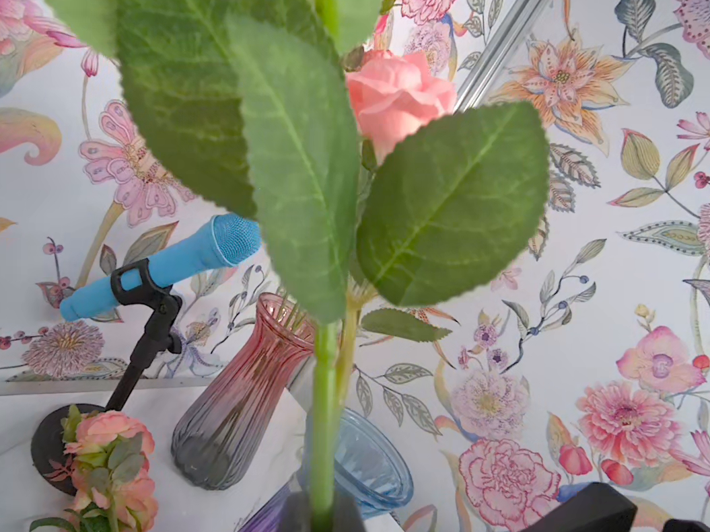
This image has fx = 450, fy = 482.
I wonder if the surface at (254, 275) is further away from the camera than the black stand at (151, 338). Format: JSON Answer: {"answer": true}
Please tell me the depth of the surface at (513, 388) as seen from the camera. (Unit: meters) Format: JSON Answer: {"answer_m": 0.755}
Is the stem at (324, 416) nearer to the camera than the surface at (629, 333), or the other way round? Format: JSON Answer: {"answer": "stem at (324, 416)"}
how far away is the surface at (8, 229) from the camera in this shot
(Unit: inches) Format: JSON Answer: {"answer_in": 16.3}
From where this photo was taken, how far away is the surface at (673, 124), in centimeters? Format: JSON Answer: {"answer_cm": 71.2}
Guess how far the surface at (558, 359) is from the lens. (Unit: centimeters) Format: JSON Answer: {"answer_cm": 73.1}
